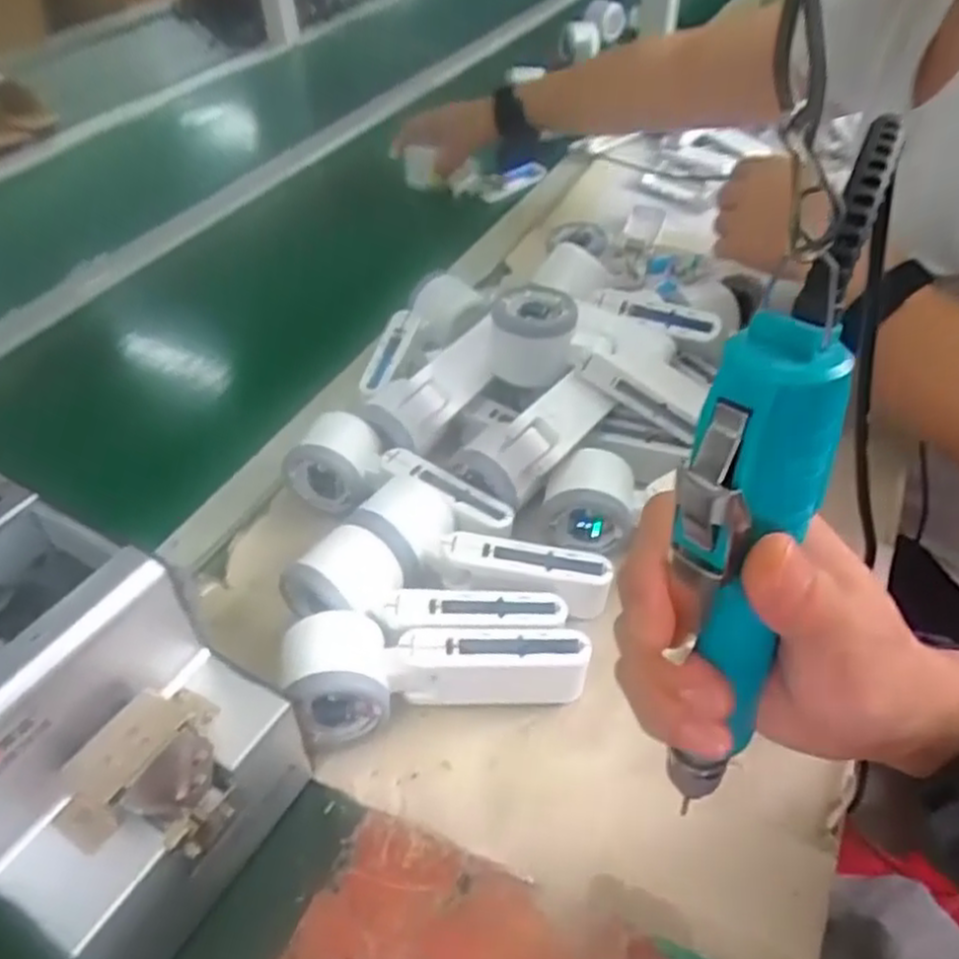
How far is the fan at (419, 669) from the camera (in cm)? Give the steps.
Edge pixels: (284, 692), (588, 637)
Actual size ≈ 17.2 cm
Size in the image = √((588 − 284)² + (692 − 637)²) = 309 px
Focal length ≈ 770 px
Distance = focal length × actual size / size in the image = 770 × 17.2 / 309 = 42.9 cm
